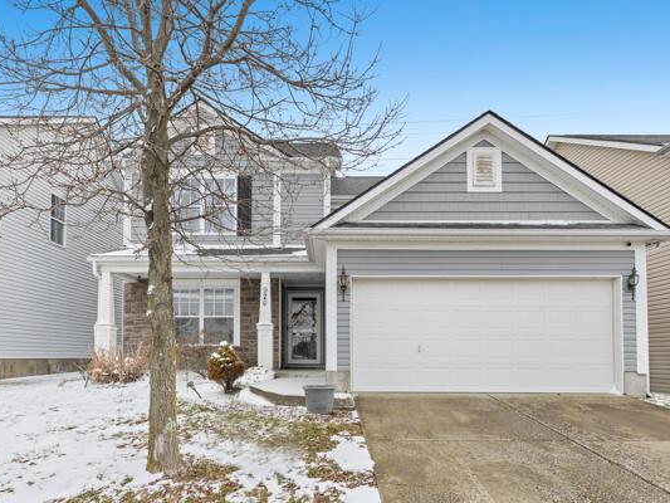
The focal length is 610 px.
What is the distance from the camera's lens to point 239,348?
1481cm

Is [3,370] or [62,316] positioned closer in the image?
[3,370]

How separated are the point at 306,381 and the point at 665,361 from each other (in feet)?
27.2

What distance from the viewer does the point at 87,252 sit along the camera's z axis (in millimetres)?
18162

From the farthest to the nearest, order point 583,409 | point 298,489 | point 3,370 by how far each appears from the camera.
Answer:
point 3,370, point 583,409, point 298,489

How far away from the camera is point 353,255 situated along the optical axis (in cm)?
1044

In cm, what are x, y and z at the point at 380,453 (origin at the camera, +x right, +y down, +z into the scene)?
(49, 217, 659)

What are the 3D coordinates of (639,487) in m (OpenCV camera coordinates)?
(2.78, 2.15, 5.55)

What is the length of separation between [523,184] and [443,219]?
157 centimetres

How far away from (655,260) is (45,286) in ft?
49.4

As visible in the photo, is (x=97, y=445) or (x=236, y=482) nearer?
(x=236, y=482)

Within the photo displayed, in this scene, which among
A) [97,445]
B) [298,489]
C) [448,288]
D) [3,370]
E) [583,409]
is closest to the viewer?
[298,489]

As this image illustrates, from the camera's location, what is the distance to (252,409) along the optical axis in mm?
8970

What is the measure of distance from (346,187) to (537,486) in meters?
12.1

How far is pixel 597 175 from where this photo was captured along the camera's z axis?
16795 millimetres

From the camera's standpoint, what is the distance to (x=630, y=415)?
8585 mm

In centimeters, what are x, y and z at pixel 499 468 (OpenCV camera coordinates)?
(165, 217, 611)

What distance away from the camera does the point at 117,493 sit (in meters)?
5.59

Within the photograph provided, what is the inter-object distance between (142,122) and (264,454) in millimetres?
3683

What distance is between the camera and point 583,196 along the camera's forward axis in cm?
1069

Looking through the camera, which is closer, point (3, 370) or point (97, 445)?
point (97, 445)

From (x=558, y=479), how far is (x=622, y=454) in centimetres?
132

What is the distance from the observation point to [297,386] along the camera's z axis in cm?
1076
